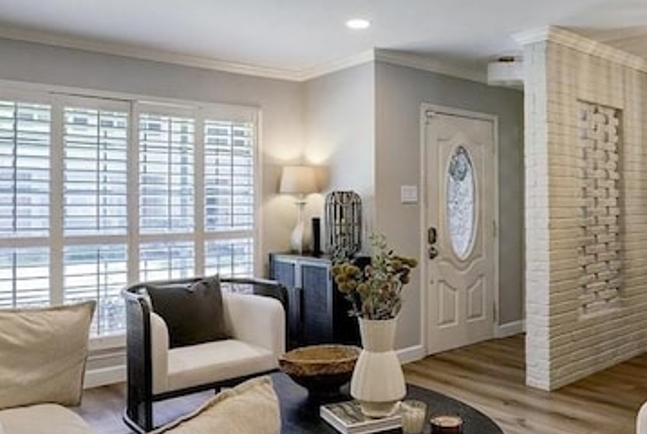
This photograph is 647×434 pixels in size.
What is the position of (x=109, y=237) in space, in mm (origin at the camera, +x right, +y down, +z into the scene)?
(-1448, 133, 4240)

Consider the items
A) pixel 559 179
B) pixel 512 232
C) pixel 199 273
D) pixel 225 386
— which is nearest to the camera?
pixel 225 386

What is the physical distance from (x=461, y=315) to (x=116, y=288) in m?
2.71

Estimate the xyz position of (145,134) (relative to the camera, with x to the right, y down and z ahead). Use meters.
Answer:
(-1.26, -0.59, 4.37)

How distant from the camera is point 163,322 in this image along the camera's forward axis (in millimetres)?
3135

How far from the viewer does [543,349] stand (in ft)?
12.8

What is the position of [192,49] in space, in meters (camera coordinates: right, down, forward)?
(-0.93, -1.21, 4.36)

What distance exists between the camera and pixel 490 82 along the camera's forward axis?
4.79m

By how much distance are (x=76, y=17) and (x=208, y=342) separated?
2053 millimetres

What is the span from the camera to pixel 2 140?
383 cm

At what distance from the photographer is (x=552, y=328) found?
3875mm

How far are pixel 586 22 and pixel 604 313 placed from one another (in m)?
2.08

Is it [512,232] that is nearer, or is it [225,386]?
[225,386]

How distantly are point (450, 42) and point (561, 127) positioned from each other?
0.97 metres

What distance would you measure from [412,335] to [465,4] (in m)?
2.50

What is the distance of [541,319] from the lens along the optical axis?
12.8ft

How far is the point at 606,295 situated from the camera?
446cm

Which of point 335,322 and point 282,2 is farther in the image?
point 335,322

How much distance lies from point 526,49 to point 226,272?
2732 millimetres

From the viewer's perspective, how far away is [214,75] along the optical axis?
184 inches

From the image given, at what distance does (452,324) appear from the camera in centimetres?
499

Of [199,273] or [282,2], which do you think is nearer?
[282,2]

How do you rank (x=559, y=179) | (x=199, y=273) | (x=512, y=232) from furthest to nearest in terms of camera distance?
1. (x=512, y=232)
2. (x=199, y=273)
3. (x=559, y=179)
